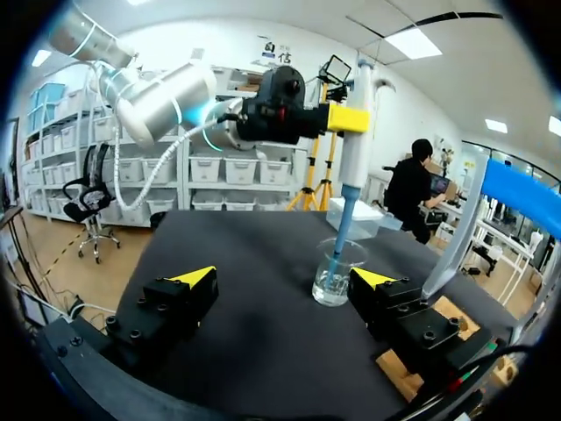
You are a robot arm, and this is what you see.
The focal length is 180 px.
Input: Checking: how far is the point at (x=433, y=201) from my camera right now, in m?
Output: 1.27
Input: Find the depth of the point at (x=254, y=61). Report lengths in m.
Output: 1.66
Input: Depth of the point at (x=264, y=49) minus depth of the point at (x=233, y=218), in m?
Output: 1.16
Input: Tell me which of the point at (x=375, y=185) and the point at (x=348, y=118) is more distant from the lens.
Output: point at (x=375, y=185)
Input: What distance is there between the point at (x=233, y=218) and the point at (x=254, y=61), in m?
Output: 2.09
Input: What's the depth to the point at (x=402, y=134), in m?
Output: 2.58
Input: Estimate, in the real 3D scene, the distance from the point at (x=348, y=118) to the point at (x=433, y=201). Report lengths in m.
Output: 1.70
